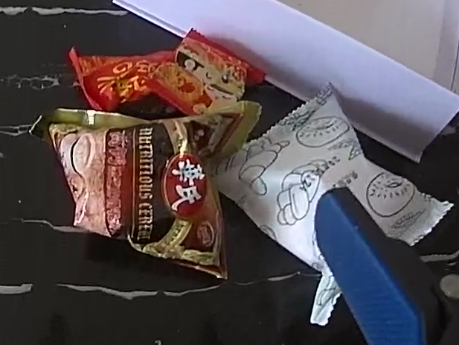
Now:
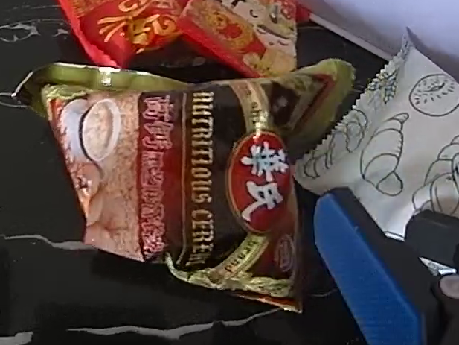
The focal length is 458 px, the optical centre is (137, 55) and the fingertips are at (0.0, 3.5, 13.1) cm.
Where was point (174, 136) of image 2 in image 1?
[127, 156]
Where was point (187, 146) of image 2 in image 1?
[136, 162]
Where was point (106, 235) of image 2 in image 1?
[86, 219]
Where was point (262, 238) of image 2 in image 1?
[187, 222]
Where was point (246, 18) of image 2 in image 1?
[201, 79]
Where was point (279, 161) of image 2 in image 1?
[198, 172]
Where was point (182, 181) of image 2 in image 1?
[133, 185]
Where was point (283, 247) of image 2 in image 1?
[204, 229]
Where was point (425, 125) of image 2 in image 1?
[297, 151]
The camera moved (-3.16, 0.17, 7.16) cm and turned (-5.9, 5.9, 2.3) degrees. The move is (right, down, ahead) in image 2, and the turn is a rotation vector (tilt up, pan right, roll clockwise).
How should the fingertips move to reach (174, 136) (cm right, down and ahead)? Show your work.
In image 1: (127, 156)
Lens distortion: small
Corrected for the turn = (127, 156) rotated by (5.9, -5.9, -2.3) degrees = (83, 109)
Shift in x = 83 - 174 = -91 px
Pixels from centre = 83 - 137 = -54 px
Depth = (focal length × move right - pixels from centre × move ahead) / shift = (458 × (-3.16) - (-54) × 7.16) / (-91) = (-1447.28 - (-386.64)) / (-91) = -1060.64 / (-91) = 11.7 cm
Right of the camera = (x - centre x) × depth / focal length = (174 - 137) × 11.7 / 458 = 0.9 cm
Down from the camera = (y - centre y) × depth / focal length = (136 - 55) × 11.7 / 458 = 2.1 cm
From the fingertips = (right, down, depth) - fingertips = (0.9, 2.1, 11.7) - (0.0, 3.5, 13.1) = (0.9, -1.4, -1.4) cm
Between the fingers? maybe
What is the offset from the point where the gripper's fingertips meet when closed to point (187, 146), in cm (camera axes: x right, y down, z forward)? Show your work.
In image 1: (136, 162)
Lens distortion: small
Corrected for the turn = (136, 162) rotated by (5.9, -5.9, -2.3) degrees = (92, 115)
Shift in x = 92 - 187 = -95 px
Pixels from centre = 92 - 137 = -45 px
Depth = (focal length × move right - pixels from centre × move ahead) / shift = (458 × (-3.16) - (-45) × 7.16) / (-95) = (-1447.28 - (-322.2)) / (-95) = -1125.08 / (-95) = 11.8 cm
Right of the camera = (x - centre x) × depth / focal length = (187 - 137) × 11.8 / 458 = 1.3 cm
Down from the camera = (y - centre y) × depth / focal length = (146 - 55) × 11.8 / 458 = 2.3 cm
From the fingertips = (right, down, depth) - fingertips = (1.3, 2.3, 11.8) - (0.0, 3.5, 13.1) = (1.3, -1.2, -1.3) cm
Between the fingers? maybe
